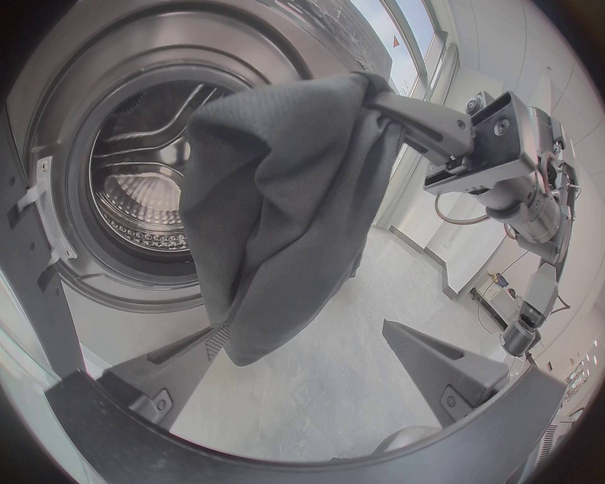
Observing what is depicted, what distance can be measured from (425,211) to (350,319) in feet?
6.337

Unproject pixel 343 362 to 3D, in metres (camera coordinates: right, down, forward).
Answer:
(0.158, 0.464, 0.532)

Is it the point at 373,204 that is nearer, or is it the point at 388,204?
the point at 373,204

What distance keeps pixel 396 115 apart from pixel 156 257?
1.260 feet

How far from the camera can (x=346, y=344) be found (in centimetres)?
60.4

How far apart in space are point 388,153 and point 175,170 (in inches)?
19.75

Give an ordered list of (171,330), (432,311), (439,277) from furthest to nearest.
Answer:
(439,277) > (432,311) > (171,330)

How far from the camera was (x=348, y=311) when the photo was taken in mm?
760

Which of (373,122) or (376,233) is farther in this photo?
(376,233)

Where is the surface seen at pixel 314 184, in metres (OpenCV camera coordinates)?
(0.006, -0.027, 0.073)

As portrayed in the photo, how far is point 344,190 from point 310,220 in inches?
0.91

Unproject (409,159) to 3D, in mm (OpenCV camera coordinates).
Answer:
(1273, -982, 1618)

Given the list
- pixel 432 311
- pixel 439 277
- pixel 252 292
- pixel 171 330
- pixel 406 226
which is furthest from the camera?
pixel 406 226

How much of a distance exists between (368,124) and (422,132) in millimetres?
40

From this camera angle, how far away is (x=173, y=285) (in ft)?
0.781

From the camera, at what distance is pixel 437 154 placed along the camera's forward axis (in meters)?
0.089

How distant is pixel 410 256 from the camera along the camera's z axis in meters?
1.815

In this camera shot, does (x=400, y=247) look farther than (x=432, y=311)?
Yes

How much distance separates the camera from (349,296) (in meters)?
0.854

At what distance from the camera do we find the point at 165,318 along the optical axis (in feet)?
0.841

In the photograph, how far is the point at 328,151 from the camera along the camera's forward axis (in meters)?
0.068

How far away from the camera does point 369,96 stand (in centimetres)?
7.8

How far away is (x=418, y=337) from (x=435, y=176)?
0.447ft
